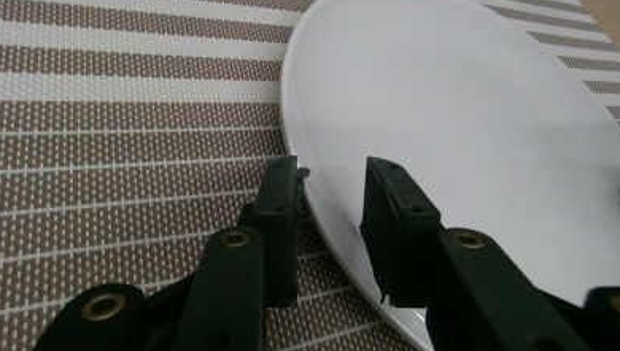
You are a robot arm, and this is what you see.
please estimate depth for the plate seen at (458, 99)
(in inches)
Roughly 7.2 inches
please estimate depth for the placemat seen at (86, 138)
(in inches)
Roughly 4.3 inches
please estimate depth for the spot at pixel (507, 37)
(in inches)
Roughly 8.1 inches
